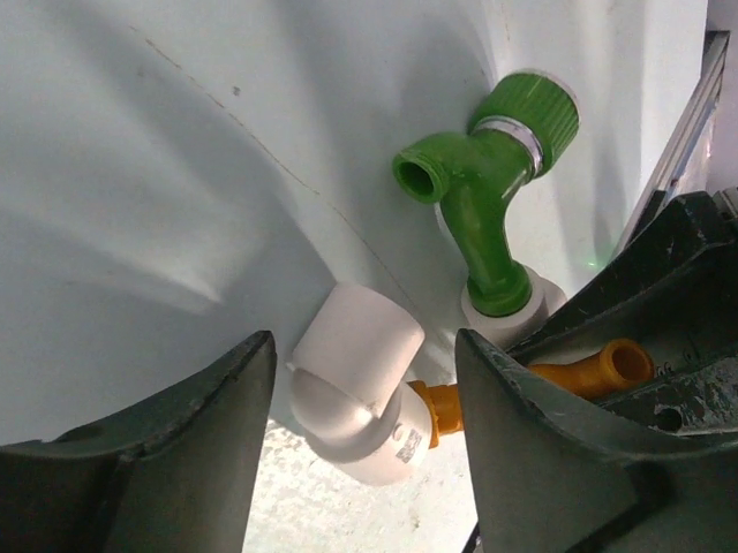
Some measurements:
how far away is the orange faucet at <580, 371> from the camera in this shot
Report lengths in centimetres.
Maybe 19.6 centimetres.
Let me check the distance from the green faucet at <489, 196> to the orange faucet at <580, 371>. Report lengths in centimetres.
I'd say 8.0 centimetres.
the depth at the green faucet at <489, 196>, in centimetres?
It's about 17.8 centimetres away.
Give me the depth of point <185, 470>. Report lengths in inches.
3.0 inches.
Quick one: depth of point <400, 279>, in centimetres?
Its depth is about 19.7 centimetres.
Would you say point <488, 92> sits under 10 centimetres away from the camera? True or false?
False
